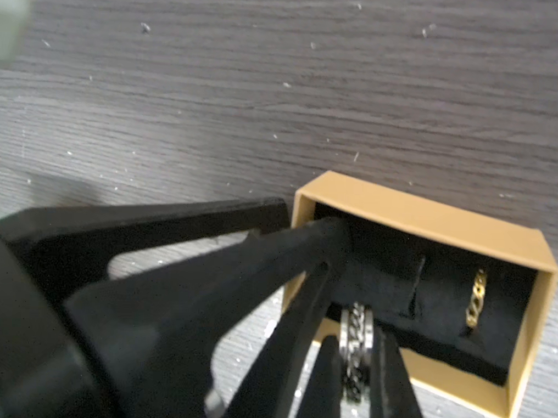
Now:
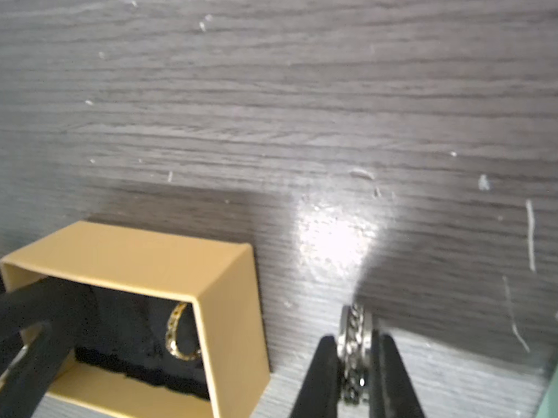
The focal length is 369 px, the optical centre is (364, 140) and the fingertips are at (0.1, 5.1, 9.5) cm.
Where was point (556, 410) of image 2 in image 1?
out of view
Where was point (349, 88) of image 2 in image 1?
[555, 97]
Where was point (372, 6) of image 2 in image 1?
out of view
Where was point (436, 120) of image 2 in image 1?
out of view
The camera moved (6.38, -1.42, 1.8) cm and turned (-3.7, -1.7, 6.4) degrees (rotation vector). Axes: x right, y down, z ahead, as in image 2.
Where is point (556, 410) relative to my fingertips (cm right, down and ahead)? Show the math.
Same point in image 1: out of view, so can't triangulate
Depth ~ 8.8 cm
Right of the camera ~ 4.6 cm
Down from the camera ~ 6.0 cm
From the fingertips = (right, down, depth) - fingertips = (4.6, 6.0, 8.8) - (0.1, 5.1, 9.5) = (4.5, 0.9, -0.7) cm
Between the fingers? maybe
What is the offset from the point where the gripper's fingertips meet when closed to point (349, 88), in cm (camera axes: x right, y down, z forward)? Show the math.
Same point in image 1: (555, 97)
Lens distortion: small
With the camera's turn undone = (555, 97) rotated by (3.7, 1.7, -6.4) degrees = (564, 49)
Disparity in x = 564 - 349 = 215 px
Pixels from centre = 564 - 364 = 200 px
Depth = (focal length * move right - pixels from centre * move ahead) / disparity = (369 * 6.38 - 200 * 1.8) / 215 = (2354.22 - 360) / 215 = 1994.22 / 215 = 9.3 cm
Right of the camera = (x - centre x) * depth / focal length = (349 - 364) * 9.3 / 369 = -0.4 cm
Down from the camera = (y - centre y) * depth / focal length = (88 - 140) * 9.3 / 369 = -1.3 cm
From the fingertips = (right, down, depth) - fingertips = (-0.4, -1.3, 9.3) - (0.1, 5.1, 9.5) = (-0.5, -6.4, -0.2) cm
Between the fingers? no
